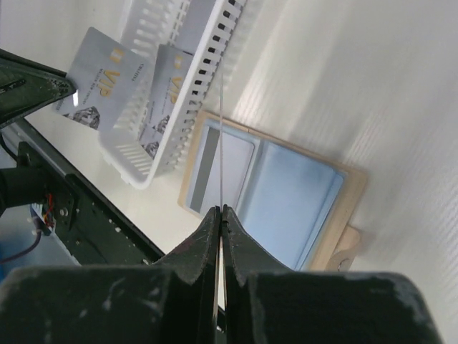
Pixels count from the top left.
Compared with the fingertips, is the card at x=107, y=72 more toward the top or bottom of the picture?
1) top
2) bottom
1)

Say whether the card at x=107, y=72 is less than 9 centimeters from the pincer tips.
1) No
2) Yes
1)

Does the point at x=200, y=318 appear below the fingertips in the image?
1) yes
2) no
1)

